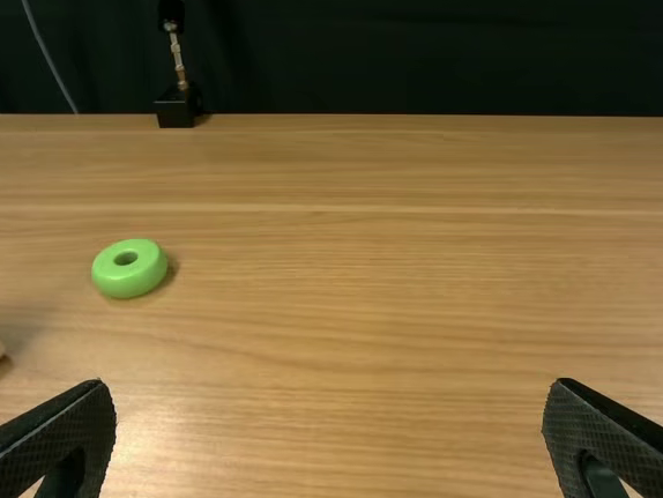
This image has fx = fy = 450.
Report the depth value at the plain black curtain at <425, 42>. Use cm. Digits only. 62.7
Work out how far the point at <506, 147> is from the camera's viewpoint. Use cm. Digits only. 51.5
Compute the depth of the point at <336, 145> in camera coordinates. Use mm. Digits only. 525
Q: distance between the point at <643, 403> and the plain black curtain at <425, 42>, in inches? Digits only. 21.0
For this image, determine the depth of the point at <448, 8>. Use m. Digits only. 0.600
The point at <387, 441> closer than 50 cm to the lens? yes
